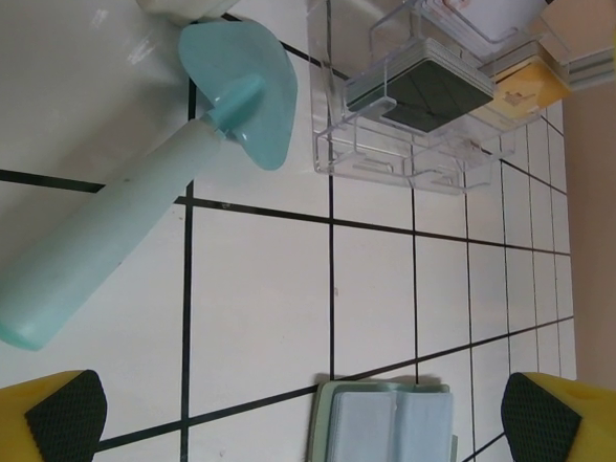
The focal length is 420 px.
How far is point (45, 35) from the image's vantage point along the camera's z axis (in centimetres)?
15.3

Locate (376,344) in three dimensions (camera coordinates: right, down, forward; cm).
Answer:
(4.7, 7.9, 28.7)

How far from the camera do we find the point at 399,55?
21.5 cm

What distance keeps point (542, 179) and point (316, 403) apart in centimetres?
51.9

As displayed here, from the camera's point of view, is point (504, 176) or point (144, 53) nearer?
point (144, 53)

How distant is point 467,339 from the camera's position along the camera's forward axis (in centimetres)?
38.8

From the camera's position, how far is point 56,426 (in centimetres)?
7.6

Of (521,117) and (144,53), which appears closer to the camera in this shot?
(144,53)

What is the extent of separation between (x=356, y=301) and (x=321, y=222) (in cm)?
6.0

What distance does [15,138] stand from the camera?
0.144 meters

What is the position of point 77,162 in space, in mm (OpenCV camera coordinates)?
(-89, -26, 158)

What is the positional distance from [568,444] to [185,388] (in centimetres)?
15.2

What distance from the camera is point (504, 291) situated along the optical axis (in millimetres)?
464

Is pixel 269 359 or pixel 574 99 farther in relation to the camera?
pixel 574 99

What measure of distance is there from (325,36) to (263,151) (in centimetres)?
12.2

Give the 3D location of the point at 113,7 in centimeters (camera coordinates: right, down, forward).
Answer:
(-8.2, -9.4, 17.3)

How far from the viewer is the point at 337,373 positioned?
0.256 meters

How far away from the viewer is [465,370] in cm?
38.2

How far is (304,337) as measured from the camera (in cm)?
23.7

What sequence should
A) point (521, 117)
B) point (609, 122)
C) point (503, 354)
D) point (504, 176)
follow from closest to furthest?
point (521, 117) < point (503, 354) < point (504, 176) < point (609, 122)

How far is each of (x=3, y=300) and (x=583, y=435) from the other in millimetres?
146

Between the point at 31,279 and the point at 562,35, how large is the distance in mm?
781

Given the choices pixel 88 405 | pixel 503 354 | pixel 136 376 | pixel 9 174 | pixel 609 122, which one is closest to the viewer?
pixel 88 405
